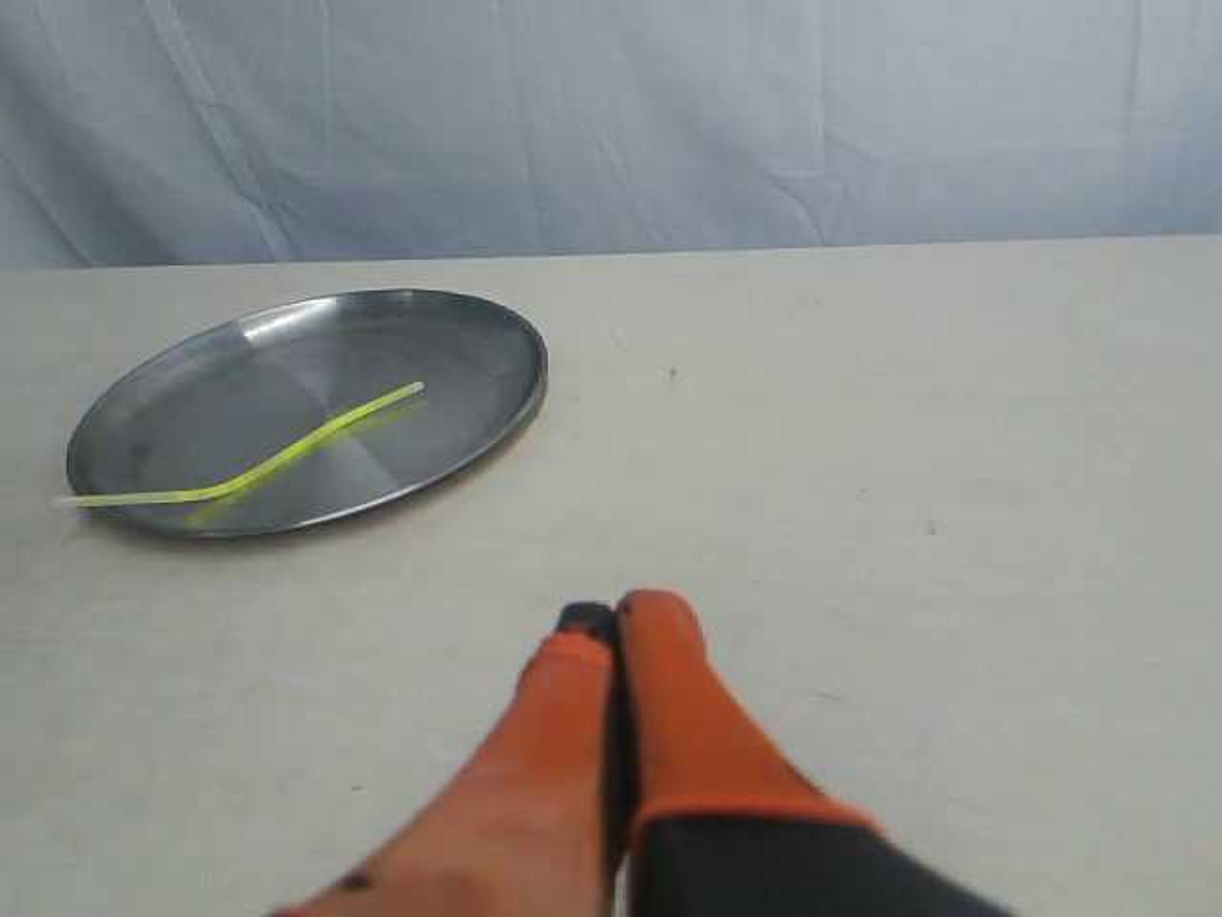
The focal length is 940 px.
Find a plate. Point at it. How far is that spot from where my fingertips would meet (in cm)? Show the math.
Where the fingertips would meet: pixel (621, 682), depth ≈ 12.0 cm
Plate: pixel (235, 392), depth ≈ 57.4 cm
Forward = object depth - fingertip depth = 57.4 - 12.0 = 45.4 cm
Right of the fingertips ≈ -22.8 cm
Down from the fingertips ≈ -4.9 cm
Straight-line distance = √(forward² + right² + down²) = √(45.4² + (-22.8)² + (-4.9)²) = 51.0 cm
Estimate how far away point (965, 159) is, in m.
0.74
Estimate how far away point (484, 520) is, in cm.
45.1
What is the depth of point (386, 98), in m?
0.82
